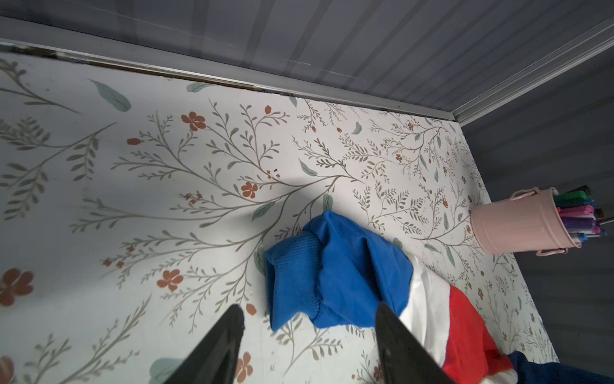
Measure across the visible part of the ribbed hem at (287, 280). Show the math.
True size: about 4.4 cm
Endpoints: (266, 281), (317, 279)
Size in the image = sqrt((317 - 266)^2 + (281 - 279)^2) = 51 px
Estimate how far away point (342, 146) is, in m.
0.293
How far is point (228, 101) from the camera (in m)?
0.221
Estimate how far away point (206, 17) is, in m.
0.205
